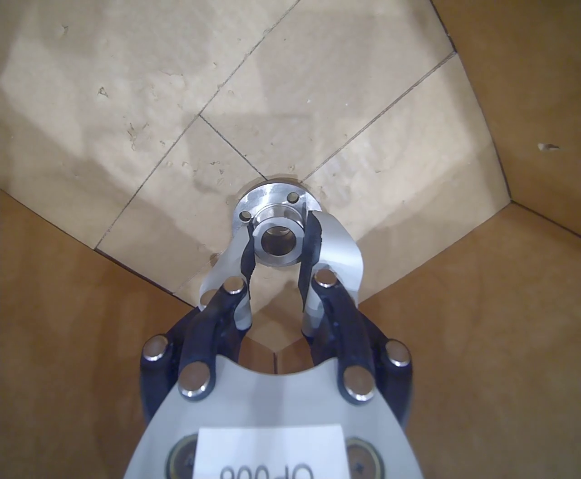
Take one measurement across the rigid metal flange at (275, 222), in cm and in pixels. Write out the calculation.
Actual span ≈ 4.2 cm
Endpoints: (236, 205), (304, 234)
Apparent span = √((304 − 236)² + (234 − 205)²) = 74 px
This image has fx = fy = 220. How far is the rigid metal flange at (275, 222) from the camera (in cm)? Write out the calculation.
Distance = focal length × actual span ÷ apparent span = 220 × 4.2 ÷ 74 = 12.5 cm
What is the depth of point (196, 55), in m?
0.09
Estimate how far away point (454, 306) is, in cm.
12.7
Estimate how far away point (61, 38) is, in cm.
8.1
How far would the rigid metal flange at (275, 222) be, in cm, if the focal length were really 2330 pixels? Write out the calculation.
Distance = focal length × actual span ÷ apparent span = 2330 × 4.2 ÷ 74 = 132.2 cm
